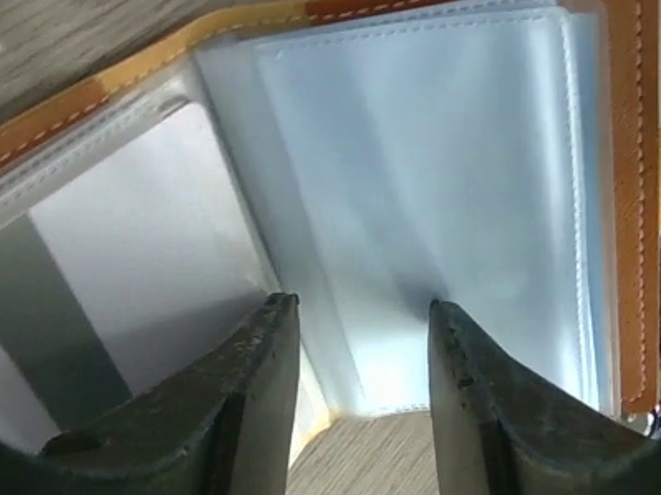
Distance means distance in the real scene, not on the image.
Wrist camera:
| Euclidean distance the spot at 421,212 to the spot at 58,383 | 67 mm. |
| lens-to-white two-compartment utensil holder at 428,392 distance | Not in view. |
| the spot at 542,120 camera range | 116 mm. |
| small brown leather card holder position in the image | 421,136 |
